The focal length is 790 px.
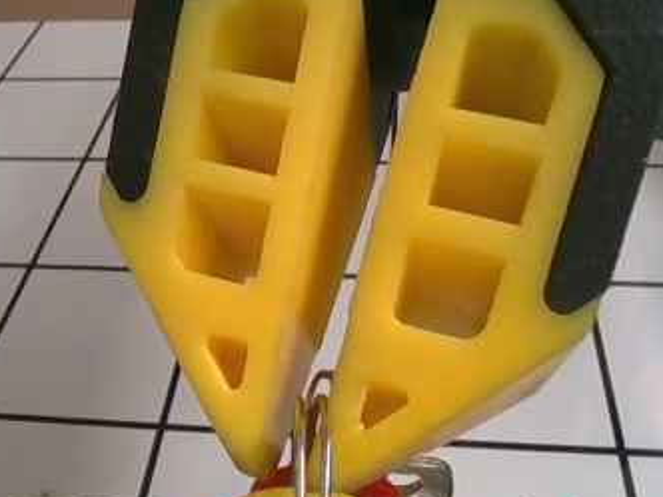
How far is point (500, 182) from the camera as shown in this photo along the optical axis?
0.092m

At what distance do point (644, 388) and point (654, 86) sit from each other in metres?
0.308

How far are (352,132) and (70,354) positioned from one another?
0.320 meters

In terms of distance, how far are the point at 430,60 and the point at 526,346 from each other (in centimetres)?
3.3

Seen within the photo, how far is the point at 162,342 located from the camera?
1.282 ft

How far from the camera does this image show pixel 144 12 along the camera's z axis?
0.311 feet

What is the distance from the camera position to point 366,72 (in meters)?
0.106

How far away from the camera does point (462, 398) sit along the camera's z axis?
87 mm

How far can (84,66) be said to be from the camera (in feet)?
1.955

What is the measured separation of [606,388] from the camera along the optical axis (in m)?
0.362

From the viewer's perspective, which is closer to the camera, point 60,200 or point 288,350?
point 288,350

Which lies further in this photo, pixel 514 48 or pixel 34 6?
pixel 34 6

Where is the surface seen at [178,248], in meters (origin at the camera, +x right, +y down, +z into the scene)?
(-0.018, 0.000, 0.093)

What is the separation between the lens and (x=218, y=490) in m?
0.331

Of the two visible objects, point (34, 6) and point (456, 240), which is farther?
point (34, 6)

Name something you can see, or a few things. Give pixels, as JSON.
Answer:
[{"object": "red tag", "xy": [280, 478]}]

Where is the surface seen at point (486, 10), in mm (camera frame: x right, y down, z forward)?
(17, -26, 88)
